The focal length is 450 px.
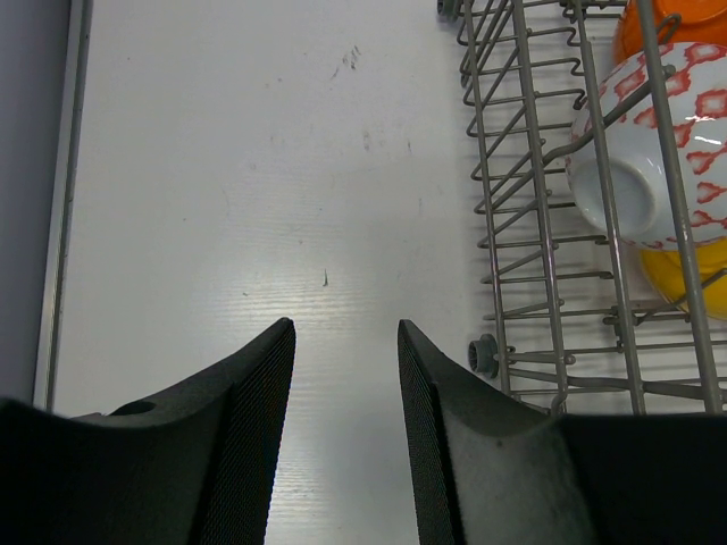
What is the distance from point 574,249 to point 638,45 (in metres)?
0.169

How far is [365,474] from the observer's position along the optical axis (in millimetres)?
359

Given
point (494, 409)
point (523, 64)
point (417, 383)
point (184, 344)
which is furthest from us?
point (184, 344)

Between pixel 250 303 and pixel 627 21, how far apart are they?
392 millimetres

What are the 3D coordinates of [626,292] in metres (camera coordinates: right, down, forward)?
(0.113, 0.007, 0.188)

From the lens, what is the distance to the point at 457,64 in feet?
1.409

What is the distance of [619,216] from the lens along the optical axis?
23.4 cm

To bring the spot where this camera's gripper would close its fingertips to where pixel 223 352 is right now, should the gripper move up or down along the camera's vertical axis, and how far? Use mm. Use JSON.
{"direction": "down", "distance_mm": 47}

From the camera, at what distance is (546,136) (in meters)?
0.417

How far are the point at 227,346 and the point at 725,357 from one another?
0.428 m

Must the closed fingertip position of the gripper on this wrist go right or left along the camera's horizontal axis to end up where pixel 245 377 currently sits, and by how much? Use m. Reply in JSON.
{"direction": "left", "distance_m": 0.018}

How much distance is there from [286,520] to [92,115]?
1.295ft

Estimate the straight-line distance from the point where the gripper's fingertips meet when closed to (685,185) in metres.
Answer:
0.186

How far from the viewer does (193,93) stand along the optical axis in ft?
1.356

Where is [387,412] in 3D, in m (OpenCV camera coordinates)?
(0.022, 0.114, 0.369)

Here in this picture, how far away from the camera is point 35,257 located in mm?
383

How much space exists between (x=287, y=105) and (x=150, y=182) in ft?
0.471

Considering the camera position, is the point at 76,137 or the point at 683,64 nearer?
the point at 683,64

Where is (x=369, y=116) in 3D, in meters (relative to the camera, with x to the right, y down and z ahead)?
(0.007, -0.149, 0.416)

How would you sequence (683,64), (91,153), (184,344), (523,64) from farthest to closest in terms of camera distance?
(91,153) > (184,344) > (523,64) > (683,64)

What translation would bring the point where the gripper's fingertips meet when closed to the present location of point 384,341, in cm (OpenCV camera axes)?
(2.5, 3.8, 23.0)

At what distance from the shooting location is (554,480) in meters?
0.037

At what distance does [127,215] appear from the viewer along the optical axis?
0.390m

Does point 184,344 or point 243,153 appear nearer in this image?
point 184,344

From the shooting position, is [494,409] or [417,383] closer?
[494,409]

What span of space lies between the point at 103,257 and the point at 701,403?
533 millimetres

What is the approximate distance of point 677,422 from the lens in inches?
1.31
